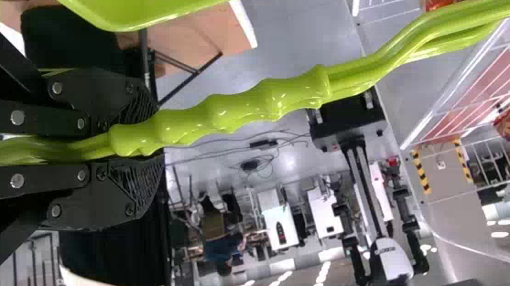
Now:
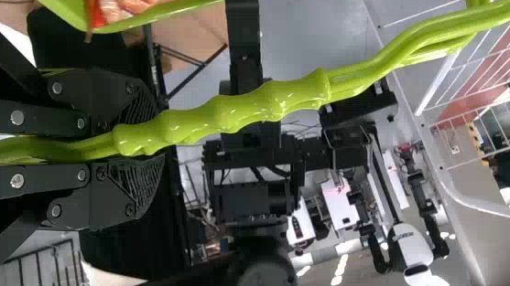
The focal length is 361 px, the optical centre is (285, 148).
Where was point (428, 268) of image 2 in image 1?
[408, 283]
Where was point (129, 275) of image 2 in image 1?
[110, 283]
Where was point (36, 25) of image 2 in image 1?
[29, 24]
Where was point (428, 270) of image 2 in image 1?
[408, 284]
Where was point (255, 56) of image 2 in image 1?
moved
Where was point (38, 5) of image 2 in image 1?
[33, 5]
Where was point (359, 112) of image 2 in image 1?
[349, 126]
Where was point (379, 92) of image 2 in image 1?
[370, 107]
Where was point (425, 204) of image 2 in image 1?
[408, 219]
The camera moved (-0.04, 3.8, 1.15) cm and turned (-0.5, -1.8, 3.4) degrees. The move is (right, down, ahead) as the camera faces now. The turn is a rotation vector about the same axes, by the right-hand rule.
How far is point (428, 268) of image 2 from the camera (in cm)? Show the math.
Match in image 1: (408, 283)
Lens distortion: small
With the camera's turn undone = (408, 283) rotated by (0.5, 1.8, -3.4) degrees = (428, 273)
Shift in y = 273 − 268 = 5 px, too small to triangulate
Depth by eye ≈ 223.6 cm
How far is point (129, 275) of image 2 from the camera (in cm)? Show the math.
Match in image 1: (110, 283)
Lens distortion: small
With the camera's turn undone = (110, 283) rotated by (0.5, 1.8, -3.4) degrees = (132, 287)
Shift in y = 287 − 275 = 12 px
Pixels from centre = 287 − 148 = 139 px
Depth = (focal length × move down − pixels from centre × move ahead) ÷ shift = (361 × 3.8 − 139 × 1.15) ÷ 12 = (1371.8 − 159.85) ÷ 12 = 1211.95 ÷ 12 = 101.0 cm
